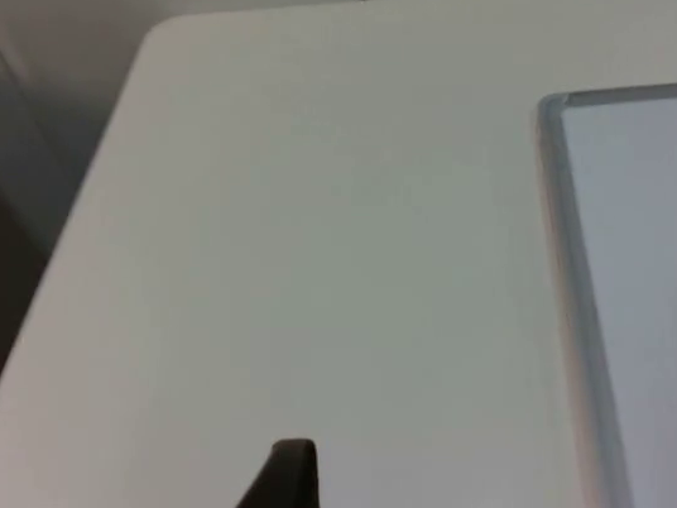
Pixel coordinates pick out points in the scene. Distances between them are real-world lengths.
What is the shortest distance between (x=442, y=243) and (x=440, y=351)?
0.088 meters

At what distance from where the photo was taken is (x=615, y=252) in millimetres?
499

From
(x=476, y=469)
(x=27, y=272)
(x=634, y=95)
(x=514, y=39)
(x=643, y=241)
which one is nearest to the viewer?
(x=476, y=469)

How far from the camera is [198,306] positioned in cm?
51.4

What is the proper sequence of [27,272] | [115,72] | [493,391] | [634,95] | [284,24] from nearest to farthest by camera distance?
[493,391], [634,95], [284,24], [115,72], [27,272]

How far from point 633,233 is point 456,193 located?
0.120 metres

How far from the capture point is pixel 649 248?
498mm

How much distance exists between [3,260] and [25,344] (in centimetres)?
63.2

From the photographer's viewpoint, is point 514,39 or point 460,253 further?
point 514,39

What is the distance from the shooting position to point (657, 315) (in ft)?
1.520

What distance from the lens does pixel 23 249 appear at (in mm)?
1062

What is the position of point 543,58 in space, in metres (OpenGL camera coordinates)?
(0.167, 0.158, -0.640)

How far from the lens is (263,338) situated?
0.489 metres

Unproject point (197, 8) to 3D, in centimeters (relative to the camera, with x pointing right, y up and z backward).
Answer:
(-13.7, 23.8, -76.6)

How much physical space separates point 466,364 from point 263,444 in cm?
12.8

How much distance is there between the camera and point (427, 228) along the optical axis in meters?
0.535

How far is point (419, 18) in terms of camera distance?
0.703 metres

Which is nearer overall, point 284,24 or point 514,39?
point 514,39

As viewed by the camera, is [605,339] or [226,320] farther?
[226,320]

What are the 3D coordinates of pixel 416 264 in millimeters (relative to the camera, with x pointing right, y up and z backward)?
(52, -7, -514)

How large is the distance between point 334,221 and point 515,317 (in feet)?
0.487

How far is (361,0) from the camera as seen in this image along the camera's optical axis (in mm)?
741

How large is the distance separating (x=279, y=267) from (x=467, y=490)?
0.200m
